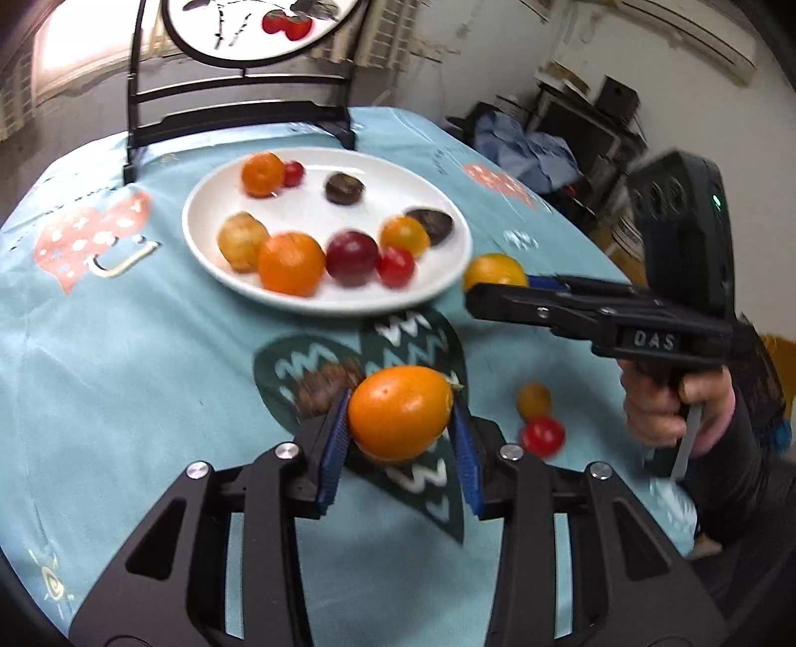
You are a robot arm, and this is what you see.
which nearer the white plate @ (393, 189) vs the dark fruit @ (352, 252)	the dark fruit
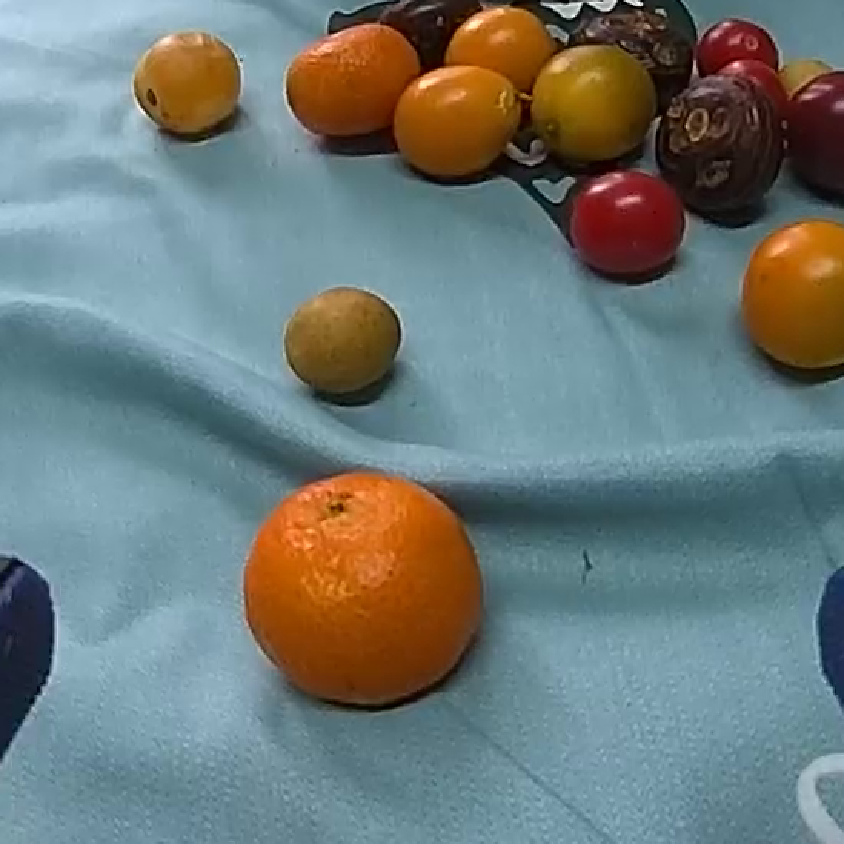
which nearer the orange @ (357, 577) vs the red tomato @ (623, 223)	the orange
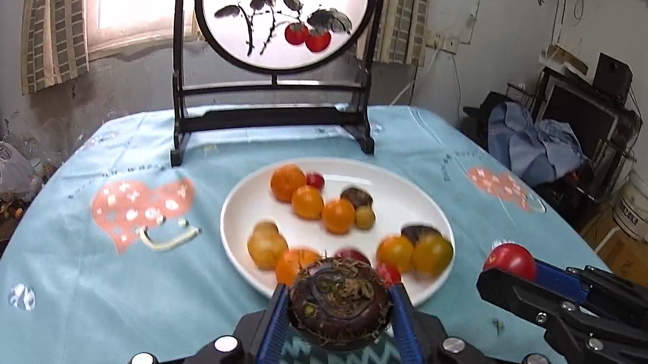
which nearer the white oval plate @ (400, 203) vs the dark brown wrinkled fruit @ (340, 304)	the dark brown wrinkled fruit
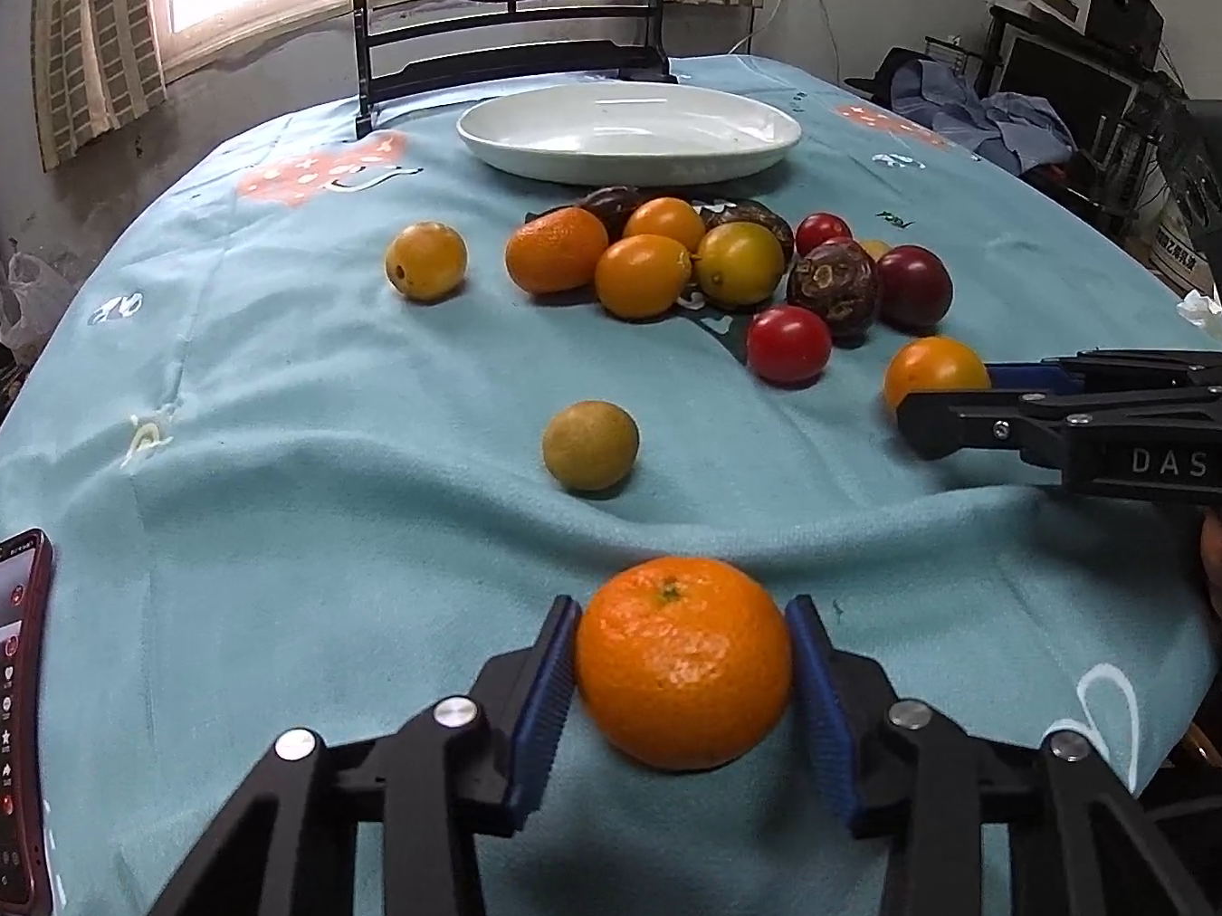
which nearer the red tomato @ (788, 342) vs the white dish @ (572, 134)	the red tomato
